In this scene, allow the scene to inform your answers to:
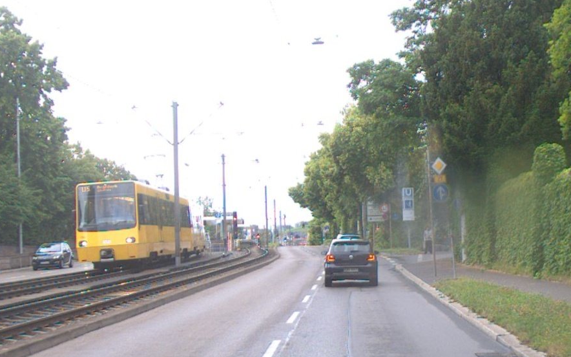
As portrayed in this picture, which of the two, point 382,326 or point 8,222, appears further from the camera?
point 8,222

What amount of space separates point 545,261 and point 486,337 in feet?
45.4

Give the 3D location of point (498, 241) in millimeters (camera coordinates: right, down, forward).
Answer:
(7653, 2141, 36961)

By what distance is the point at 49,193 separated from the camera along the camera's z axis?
74958 millimetres

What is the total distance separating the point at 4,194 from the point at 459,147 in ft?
119

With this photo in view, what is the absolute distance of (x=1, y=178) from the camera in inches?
2695

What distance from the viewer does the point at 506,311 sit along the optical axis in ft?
55.3

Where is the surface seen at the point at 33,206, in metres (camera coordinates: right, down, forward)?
(-16.60, 1.81, 71.18)

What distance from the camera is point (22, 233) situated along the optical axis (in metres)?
71.3

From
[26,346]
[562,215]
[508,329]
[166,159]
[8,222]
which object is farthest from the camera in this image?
[8,222]

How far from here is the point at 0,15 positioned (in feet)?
253

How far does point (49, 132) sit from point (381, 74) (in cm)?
3043

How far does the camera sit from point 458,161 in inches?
1489

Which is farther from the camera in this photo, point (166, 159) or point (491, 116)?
point (166, 159)

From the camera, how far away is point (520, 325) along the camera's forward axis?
14.9 metres

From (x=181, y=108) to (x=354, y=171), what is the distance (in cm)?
3117

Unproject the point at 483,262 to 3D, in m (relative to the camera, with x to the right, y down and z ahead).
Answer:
(7.53, 3.03, 39.12)

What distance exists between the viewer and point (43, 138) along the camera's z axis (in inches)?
2938

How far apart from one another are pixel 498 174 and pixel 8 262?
113 ft

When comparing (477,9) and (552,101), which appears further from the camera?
(477,9)

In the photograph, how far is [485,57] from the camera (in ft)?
132

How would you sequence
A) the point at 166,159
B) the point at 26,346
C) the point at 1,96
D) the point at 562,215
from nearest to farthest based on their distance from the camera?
the point at 26,346
the point at 562,215
the point at 166,159
the point at 1,96

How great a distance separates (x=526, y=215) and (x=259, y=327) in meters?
15.6
